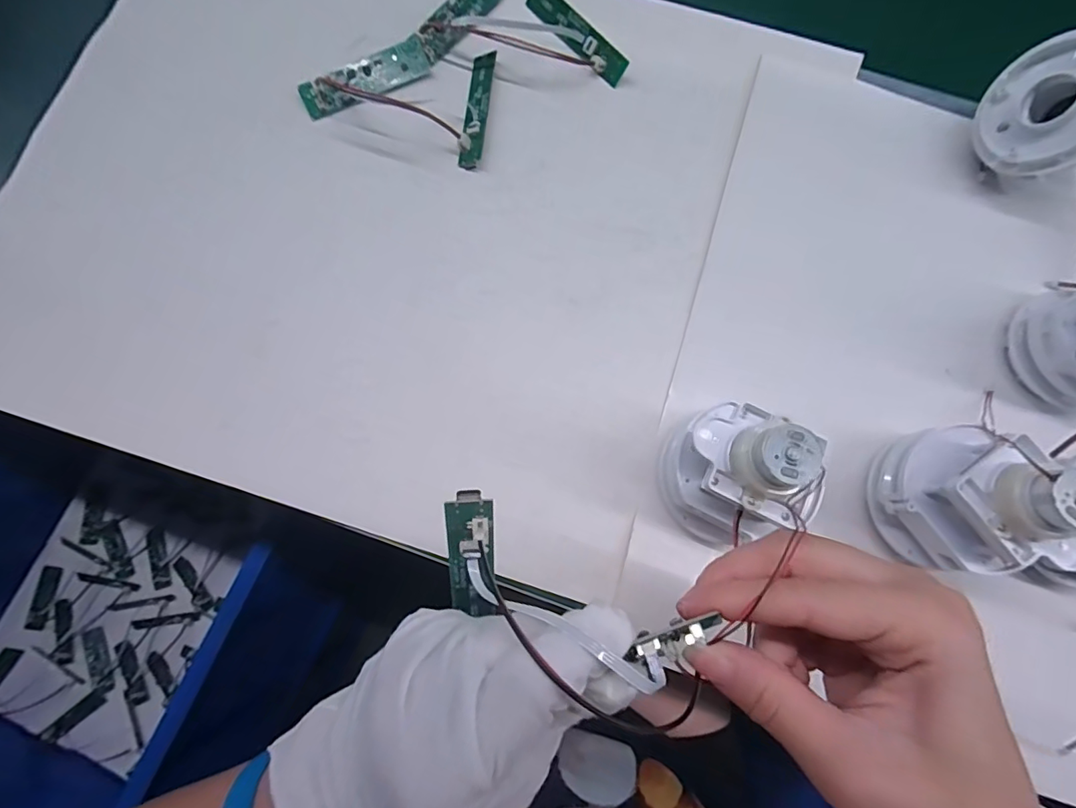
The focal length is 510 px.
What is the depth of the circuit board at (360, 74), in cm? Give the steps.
Endpoints: (305, 106), (427, 51)
True size ~ 8.5 cm
Size in the image = sqrt((427 - 305)**2 + (106 - 51)**2) = 134 px
Depth = focal length * true size / size in the image = 510 * 8.5 / 134 = 32.4 cm
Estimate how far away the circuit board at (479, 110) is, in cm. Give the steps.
Endpoints: (485, 53), (468, 169)
True size ~ 7.5 cm
Size in the image = sqrt((485 - 468)**2 + (169 - 53)**2) = 117 px
Depth = focal length * true size / size in the image = 510 * 7.5 / 117 = 32.7 cm
